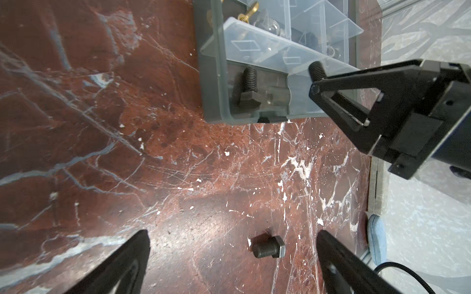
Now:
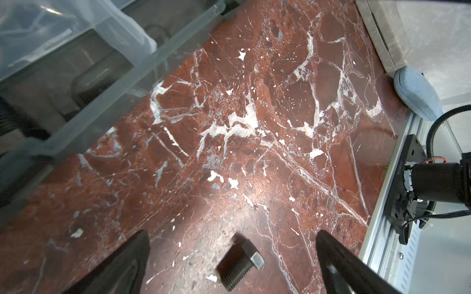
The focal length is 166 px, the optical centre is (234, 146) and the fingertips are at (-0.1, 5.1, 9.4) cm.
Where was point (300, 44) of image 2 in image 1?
[342, 155]
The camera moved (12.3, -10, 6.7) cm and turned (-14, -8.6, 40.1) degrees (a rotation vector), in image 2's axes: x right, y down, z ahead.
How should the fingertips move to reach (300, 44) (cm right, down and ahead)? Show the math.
Same point in image 1: (342, 155)
Lens distortion: small
Corrected for the turn = (342, 155) rotated by (14, 8.6, -40.1) degrees = (351, 19)
Disparity in x = 351 − 300 = 51 px
Pixels from centre = 351 − 234 = 117 px
Depth = (focal length × move right − pixels from centre × move ahead) / disparity = (166 × 12.3 − 117 × 6.7) / 51 = (2041.8 − 783.9) / 51 = 1257.9 / 51 = 24.7 cm
Right of the camera ≈ 9.9 cm
Down from the camera ≈ -14.2 cm
From the fingertips = (right, down, depth) − fingertips = (9.9, -14.2, 24.7) − (-0.1, 5.1, 9.4) = (10.0, -19.3, 15.3) cm
Between the fingers? no
